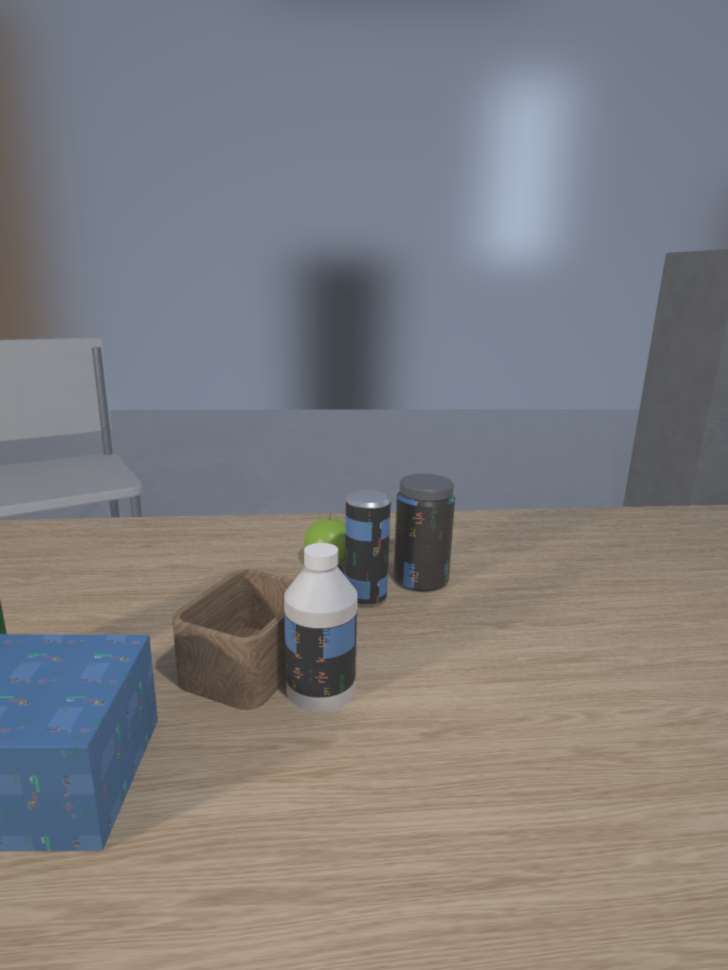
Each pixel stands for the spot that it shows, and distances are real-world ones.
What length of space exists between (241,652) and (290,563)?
311mm

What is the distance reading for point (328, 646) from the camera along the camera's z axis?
0.541 meters

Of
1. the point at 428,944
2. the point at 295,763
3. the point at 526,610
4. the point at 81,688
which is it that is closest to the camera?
the point at 428,944

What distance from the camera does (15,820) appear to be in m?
0.410

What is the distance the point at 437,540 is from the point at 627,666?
0.248m

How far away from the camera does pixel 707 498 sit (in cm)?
181.8

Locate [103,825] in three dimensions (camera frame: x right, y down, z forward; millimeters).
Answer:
(-178, 234, 422)

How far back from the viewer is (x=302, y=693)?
1.834ft

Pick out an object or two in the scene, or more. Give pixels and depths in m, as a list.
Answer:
- can (368, 545): 0.711 m
- bottle (320, 633): 0.535 m

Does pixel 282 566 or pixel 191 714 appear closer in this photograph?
pixel 191 714

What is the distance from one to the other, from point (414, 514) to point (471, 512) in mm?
327

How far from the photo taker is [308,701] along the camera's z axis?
1.836ft

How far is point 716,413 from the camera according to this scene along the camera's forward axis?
1.732m

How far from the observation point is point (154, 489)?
3.151 metres

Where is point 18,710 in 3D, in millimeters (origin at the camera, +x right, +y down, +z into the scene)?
(-238, 155, 423)

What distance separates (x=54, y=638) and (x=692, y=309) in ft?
6.156

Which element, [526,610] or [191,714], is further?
[526,610]

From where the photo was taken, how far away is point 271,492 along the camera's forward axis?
3152mm
